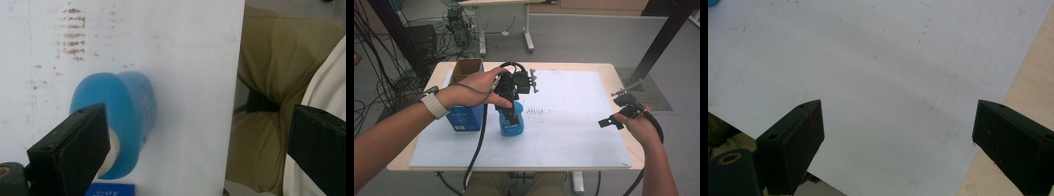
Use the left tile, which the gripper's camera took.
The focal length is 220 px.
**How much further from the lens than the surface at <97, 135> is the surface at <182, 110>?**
Depth difference is 21.4 cm.

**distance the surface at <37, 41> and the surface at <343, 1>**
Just about 130.3 cm.

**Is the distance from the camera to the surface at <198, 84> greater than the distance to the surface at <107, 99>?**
Yes

